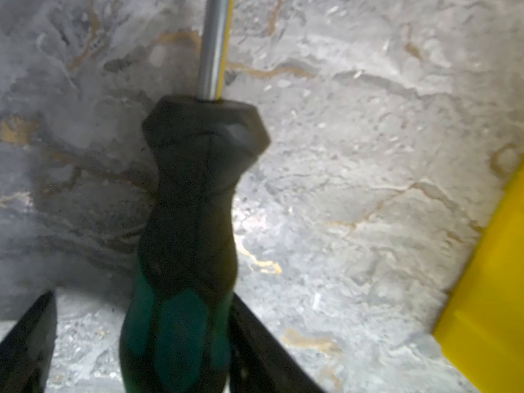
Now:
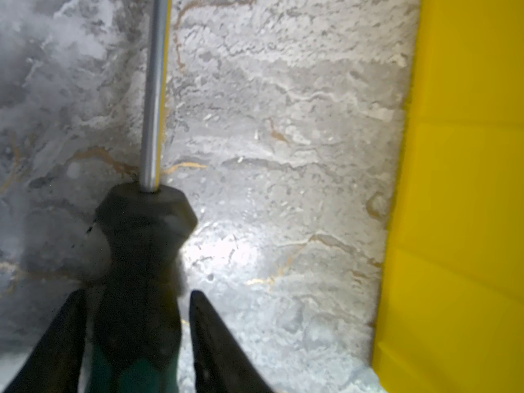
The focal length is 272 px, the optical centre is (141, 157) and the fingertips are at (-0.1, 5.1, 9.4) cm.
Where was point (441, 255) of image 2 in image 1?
out of view
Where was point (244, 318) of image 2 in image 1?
[312, 260]
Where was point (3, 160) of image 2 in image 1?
[77, 30]
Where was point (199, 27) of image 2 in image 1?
out of view
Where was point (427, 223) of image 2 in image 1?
out of view
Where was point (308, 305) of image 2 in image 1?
[385, 259]
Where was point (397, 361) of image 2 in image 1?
[476, 330]
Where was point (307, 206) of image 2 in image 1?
[421, 146]
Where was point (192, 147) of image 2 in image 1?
[303, 49]
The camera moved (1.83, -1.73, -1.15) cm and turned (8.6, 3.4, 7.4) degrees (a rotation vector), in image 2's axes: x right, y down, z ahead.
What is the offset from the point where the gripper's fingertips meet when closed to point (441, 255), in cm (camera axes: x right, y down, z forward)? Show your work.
Match in image 1: out of view, so can't triangulate
Estimated depth ~ 8.8 cm
Right of the camera ~ 9.8 cm
Down from the camera ~ 3.0 cm
From the fingertips = (right, down, depth) - fingertips = (9.8, 3.0, 8.8) - (-0.1, 5.1, 9.4) = (9.9, -2.1, -0.6) cm
Between the fingers? no
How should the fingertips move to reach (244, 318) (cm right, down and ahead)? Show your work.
Match in image 1: (312, 260)
Lens distortion: small
With the camera's turn undone = (312, 260) rotated by (-8.6, -3.4, -7.4) degrees = (315, 281)
Shift in x = 315 - 244 = 71 px
Pixels from centre = 315 - 141 = 174 px
Depth = (focal length * move right - pixels from centre * move ahead) / shift = (272 * 1.83 - 174 * (-1.15)) / 71 = (497.76 - (-200.1)) / 71 = 697.86 / 71 = 9.8 cm
Right of the camera ~ 3.7 cm
Down from the camera ~ 5.4 cm
From the fingertips = (right, down, depth) - fingertips = (3.7, 5.4, 9.8) - (-0.1, 5.1, 9.4) = (3.8, 0.3, 0.4) cm
Between the fingers? maybe
